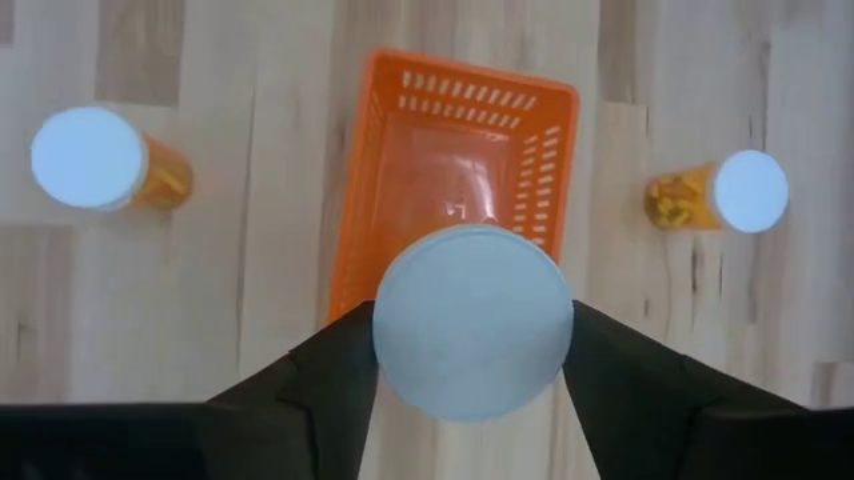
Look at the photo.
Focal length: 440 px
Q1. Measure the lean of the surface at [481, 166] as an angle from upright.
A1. 87°.

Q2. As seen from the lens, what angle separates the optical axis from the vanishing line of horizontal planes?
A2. 83°.

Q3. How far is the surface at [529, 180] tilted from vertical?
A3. 10°.

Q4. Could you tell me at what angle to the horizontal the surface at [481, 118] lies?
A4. 76°.

